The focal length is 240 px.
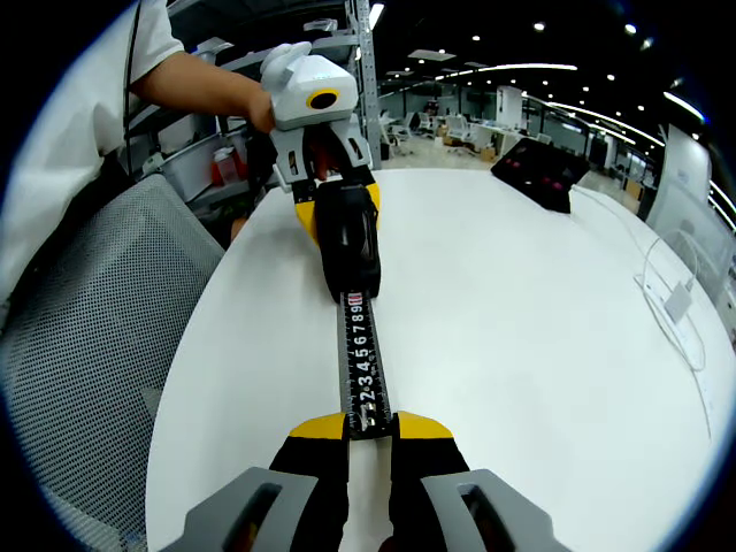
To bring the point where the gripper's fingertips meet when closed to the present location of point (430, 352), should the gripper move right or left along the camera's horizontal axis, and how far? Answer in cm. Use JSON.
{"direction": "right", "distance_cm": 3.6}

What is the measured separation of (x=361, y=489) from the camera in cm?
9.7

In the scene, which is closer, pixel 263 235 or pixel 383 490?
pixel 383 490

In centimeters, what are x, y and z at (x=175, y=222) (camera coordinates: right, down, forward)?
(-25.0, -8.9, 22.8)

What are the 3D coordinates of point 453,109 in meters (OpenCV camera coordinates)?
(1.879, -4.133, 4.141)

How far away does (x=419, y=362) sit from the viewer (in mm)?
152

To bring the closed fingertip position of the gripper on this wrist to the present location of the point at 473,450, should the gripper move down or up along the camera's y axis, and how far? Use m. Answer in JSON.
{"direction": "down", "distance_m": 0.028}

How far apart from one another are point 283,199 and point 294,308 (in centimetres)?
30.8

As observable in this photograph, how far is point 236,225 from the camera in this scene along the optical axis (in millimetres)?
915

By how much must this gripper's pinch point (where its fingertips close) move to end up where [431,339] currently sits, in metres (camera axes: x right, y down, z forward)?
(0.039, -0.028, 0.039)

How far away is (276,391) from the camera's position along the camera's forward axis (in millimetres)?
141

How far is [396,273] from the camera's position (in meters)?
0.22

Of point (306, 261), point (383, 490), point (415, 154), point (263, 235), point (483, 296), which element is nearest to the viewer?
point (383, 490)

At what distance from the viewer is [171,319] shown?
0.662 feet

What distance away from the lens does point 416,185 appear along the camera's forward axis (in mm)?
380

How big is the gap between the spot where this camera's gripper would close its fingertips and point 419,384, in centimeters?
3.1

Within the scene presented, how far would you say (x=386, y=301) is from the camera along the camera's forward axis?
19.2 cm

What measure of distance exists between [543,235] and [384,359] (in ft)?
0.89

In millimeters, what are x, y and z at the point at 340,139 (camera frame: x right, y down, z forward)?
(-29, -150, 204)

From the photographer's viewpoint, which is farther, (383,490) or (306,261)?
(306,261)

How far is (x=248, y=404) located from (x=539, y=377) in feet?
0.65

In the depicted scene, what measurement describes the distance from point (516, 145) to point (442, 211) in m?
0.37

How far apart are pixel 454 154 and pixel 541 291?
13.152 feet

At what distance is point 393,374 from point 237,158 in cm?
118.3

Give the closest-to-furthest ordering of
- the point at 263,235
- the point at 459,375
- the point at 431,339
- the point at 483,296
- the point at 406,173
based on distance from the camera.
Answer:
the point at 459,375, the point at 431,339, the point at 483,296, the point at 263,235, the point at 406,173

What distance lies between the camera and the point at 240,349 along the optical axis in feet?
0.54

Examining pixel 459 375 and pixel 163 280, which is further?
pixel 163 280
